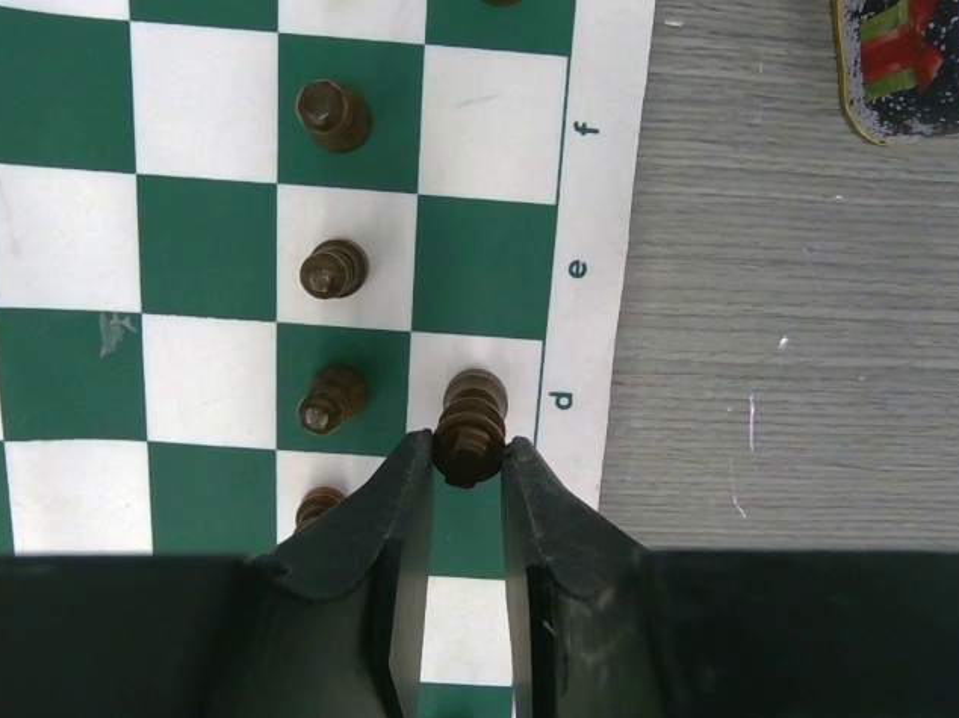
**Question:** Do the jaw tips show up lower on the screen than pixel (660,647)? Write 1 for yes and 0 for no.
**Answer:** 0

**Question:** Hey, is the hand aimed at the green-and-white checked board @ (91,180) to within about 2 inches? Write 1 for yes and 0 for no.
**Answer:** 0

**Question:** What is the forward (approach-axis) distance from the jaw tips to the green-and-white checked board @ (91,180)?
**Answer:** Around 0.066 meters

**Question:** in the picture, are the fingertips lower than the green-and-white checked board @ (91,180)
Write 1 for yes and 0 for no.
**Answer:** 1

